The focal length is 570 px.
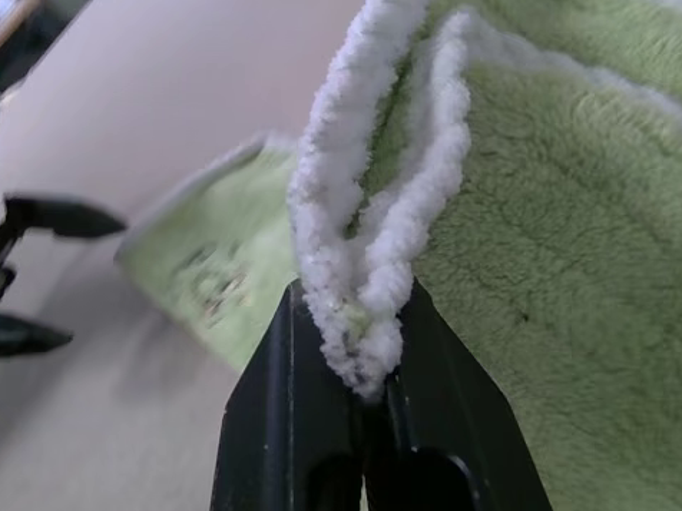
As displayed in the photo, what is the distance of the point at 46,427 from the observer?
0.965ft

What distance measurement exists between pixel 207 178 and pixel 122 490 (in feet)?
0.549

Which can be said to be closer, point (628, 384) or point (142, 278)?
point (628, 384)

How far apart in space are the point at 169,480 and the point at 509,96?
0.695ft

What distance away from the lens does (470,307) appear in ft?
0.329

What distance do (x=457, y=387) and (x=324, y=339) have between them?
0.62 inches

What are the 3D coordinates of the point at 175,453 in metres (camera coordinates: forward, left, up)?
(0.246, 0.073, -0.087)

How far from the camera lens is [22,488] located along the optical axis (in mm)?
279

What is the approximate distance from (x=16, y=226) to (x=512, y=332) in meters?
0.290

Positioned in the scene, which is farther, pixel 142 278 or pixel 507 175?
pixel 142 278

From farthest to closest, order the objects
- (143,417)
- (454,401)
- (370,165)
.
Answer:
(143,417) → (370,165) → (454,401)

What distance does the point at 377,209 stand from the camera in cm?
8.3

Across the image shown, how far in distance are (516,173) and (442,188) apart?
2.9 centimetres

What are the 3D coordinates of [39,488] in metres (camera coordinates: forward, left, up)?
(0.273, 0.151, -0.118)

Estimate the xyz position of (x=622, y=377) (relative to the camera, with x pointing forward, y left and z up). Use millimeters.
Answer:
(101, -48, -21)

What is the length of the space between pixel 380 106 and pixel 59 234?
0.264 meters

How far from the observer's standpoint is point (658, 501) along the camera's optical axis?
97 millimetres

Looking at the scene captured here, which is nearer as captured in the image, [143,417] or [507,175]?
[507,175]

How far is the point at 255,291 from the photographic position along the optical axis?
260mm

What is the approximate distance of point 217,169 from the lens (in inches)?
12.62

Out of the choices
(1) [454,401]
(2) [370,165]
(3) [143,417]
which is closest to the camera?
(1) [454,401]

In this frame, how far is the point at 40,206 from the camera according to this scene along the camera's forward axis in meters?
0.293

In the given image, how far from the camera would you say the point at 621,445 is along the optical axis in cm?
9.9
